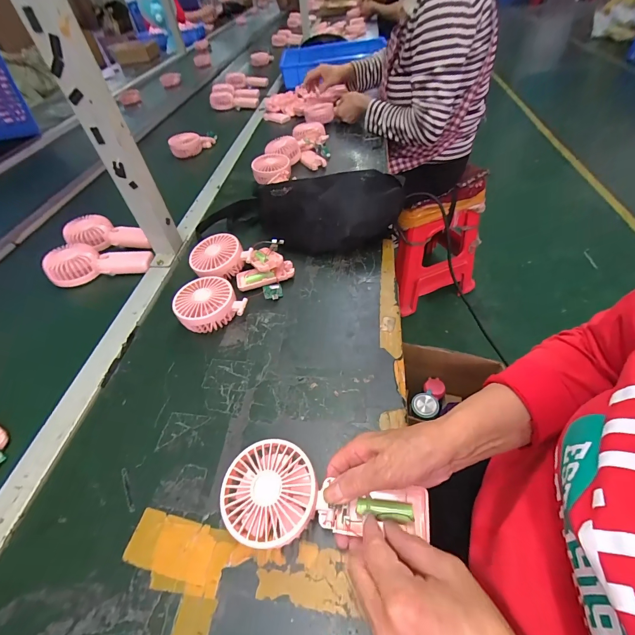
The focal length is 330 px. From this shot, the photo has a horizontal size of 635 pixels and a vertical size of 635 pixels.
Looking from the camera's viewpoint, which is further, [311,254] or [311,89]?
[311,89]

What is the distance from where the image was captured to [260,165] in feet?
2.353

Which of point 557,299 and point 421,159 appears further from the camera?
point 557,299

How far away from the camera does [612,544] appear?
167 millimetres

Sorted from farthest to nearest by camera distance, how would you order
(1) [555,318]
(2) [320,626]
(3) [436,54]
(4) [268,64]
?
(4) [268,64] → (1) [555,318] → (3) [436,54] → (2) [320,626]

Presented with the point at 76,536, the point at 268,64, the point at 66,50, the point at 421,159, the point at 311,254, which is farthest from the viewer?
the point at 268,64

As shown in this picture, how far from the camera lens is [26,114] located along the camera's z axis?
1.033m

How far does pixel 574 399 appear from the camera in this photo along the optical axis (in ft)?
0.943

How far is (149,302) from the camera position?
0.533 meters

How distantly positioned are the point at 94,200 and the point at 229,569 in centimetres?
79.2

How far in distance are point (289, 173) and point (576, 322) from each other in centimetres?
123.2

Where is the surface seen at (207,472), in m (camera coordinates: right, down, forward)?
(-0.120, 0.168, 0.355)

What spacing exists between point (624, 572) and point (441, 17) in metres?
0.936

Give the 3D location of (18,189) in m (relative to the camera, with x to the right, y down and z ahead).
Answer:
(-0.977, -0.419, 1.062)

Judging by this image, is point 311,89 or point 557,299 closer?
point 311,89

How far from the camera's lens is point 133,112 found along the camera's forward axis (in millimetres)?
1336

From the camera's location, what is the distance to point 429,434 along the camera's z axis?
27.7cm

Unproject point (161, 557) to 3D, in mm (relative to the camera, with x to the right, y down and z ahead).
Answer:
(-147, 226, 306)

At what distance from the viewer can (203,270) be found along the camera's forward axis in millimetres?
520

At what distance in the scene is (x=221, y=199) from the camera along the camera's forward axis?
2.435 ft

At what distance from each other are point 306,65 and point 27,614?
150.1 cm

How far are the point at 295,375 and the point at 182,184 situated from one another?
803mm

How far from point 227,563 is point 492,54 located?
109.0 cm
